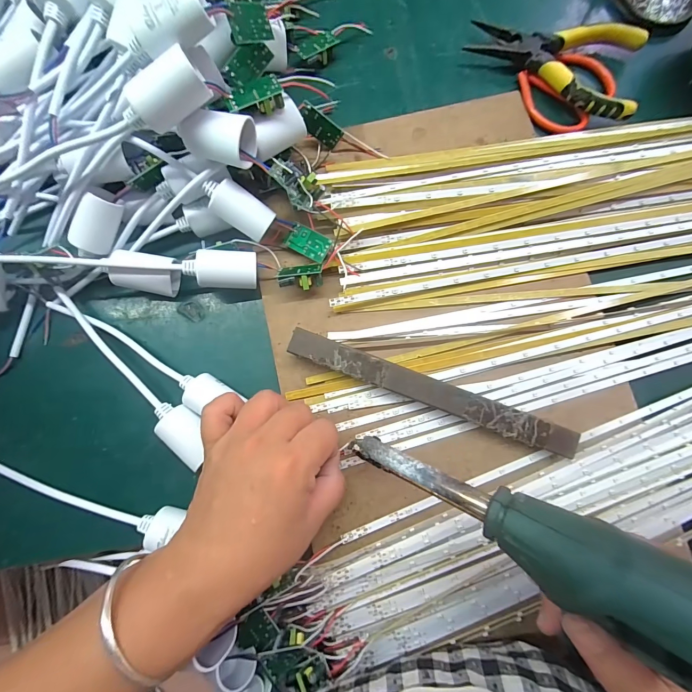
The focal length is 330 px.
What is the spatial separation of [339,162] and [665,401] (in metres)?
0.324

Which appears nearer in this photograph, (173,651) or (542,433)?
(173,651)

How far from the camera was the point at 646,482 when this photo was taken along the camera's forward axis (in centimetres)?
23.7

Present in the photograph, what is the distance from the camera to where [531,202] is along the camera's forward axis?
261 mm

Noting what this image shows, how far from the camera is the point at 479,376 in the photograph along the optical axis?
26.0 cm

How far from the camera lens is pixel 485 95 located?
0.980ft

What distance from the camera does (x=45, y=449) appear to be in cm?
26.4

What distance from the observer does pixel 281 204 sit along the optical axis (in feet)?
0.942

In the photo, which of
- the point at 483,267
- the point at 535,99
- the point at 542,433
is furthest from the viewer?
the point at 535,99

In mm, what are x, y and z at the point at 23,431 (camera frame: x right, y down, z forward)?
(-251, 66, 266)

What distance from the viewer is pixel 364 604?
0.239 m

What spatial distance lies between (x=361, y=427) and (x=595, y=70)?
37.2cm

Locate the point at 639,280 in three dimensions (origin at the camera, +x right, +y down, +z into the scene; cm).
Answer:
(23.9, -5.3, 26.8)

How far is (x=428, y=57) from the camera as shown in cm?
30.3

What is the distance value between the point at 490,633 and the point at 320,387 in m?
0.207

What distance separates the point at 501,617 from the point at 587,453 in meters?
0.131

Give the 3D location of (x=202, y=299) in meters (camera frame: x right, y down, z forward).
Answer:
(-0.119, -0.038, 0.279)

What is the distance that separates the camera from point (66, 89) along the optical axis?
0.708 ft

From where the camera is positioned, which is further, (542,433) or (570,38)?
(570,38)

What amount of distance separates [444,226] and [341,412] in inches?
6.64

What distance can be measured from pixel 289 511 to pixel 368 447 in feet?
0.203

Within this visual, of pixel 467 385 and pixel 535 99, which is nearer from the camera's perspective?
pixel 467 385

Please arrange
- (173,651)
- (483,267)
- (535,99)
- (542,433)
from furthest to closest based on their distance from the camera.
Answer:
(535,99) → (483,267) → (542,433) → (173,651)
